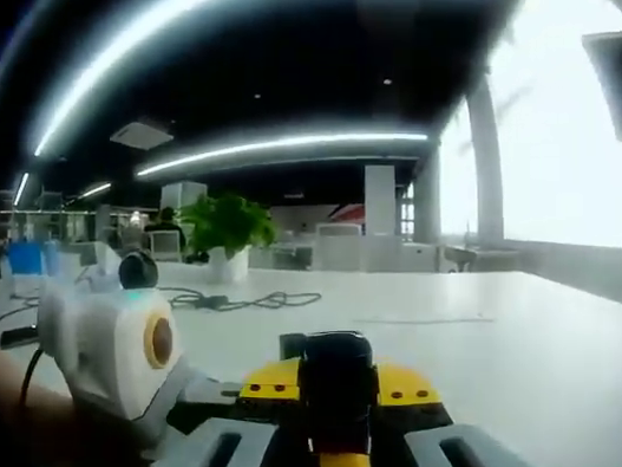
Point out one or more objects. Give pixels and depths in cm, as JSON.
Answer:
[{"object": "black cap", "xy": [336, 388], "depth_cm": 8.7}]

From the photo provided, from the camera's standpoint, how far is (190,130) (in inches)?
134.50

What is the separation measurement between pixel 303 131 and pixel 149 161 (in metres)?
3.060

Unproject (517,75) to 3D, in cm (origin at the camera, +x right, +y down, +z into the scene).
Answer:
(150.5, -127.1, 112.2)

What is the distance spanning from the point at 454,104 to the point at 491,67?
1247 mm

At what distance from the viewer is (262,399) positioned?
0.234ft

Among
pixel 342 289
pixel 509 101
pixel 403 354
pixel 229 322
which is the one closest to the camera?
pixel 403 354

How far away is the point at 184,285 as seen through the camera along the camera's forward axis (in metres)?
0.763

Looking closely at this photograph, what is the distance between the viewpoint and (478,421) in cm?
13.7

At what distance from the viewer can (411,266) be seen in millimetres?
2493

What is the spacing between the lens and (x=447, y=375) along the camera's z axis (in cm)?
22.8

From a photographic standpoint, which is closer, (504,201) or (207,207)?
(207,207)

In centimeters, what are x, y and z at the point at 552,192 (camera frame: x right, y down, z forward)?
(145.2, -28.2, 97.2)

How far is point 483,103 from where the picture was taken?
1.884 m

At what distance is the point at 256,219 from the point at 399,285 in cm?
50.9

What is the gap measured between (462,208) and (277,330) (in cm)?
296.5

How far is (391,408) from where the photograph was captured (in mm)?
63
